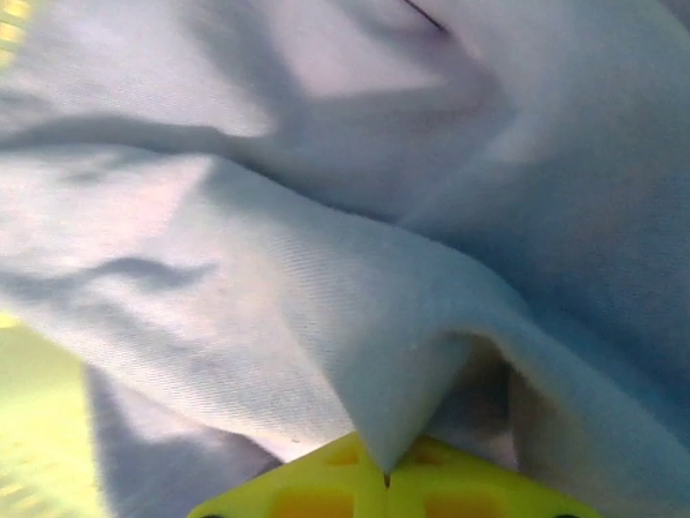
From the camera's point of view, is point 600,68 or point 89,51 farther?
point 89,51

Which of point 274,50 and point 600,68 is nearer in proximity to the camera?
point 600,68

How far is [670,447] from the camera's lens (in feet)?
0.233

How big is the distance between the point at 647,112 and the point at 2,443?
0.222m

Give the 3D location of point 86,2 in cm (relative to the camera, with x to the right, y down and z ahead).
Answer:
(-7.0, -7.0, 14.9)

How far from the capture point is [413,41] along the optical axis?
0.111m

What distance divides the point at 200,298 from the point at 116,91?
0.065m

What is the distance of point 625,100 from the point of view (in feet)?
0.288

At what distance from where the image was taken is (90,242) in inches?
5.39

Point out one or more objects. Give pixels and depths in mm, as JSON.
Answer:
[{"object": "purple cloth", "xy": [485, 176], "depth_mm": 97}]

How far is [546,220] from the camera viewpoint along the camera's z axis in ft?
0.309

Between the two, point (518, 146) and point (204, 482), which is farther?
point (204, 482)

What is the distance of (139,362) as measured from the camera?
120 mm

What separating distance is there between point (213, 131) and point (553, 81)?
77 mm

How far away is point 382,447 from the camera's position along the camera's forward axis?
3.19 inches

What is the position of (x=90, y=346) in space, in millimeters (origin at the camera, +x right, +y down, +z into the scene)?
(-60, 21, 128)

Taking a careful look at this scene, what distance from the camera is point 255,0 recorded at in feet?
0.421
